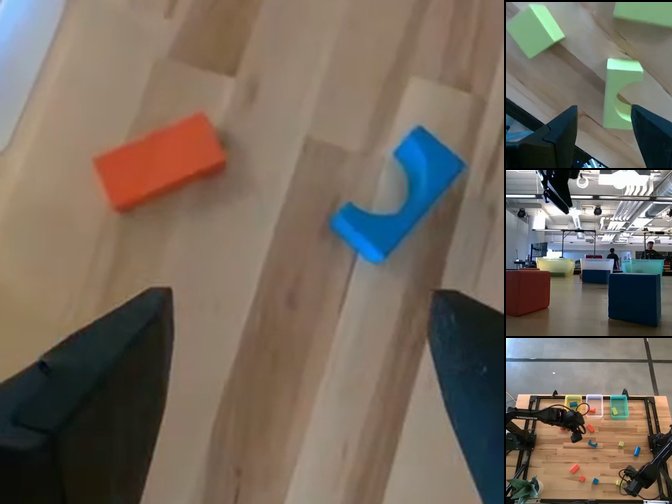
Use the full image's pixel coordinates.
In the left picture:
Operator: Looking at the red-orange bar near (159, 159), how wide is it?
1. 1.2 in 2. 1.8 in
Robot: 1
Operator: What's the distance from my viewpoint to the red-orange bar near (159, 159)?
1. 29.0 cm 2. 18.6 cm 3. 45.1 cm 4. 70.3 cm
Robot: 1
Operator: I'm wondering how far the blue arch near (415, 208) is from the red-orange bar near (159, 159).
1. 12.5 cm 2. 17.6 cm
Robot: 1
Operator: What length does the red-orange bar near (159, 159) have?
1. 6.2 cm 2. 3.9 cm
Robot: 1
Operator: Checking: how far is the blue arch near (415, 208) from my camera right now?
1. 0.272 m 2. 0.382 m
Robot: 1
